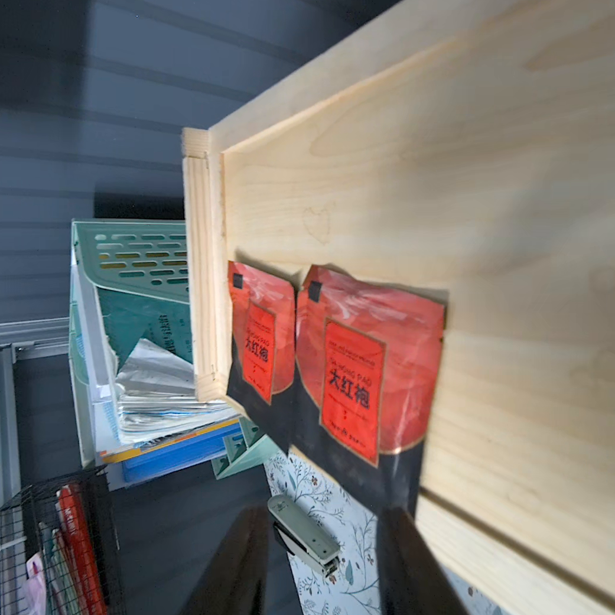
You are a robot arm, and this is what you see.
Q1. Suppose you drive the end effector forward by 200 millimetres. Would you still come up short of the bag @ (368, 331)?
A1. No

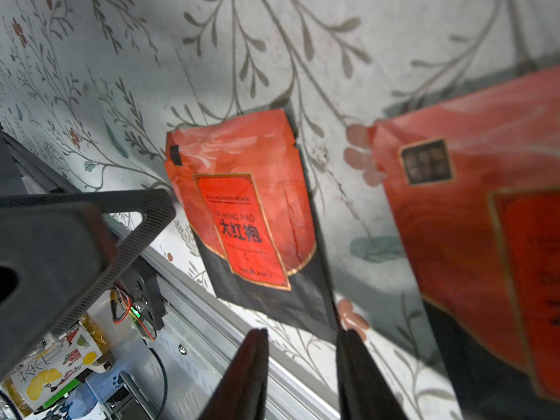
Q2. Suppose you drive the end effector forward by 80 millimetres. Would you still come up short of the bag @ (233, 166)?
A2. No

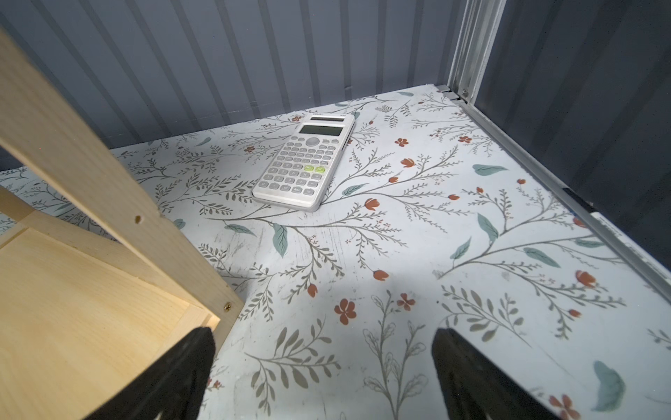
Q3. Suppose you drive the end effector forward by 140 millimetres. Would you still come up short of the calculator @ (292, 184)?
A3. Yes

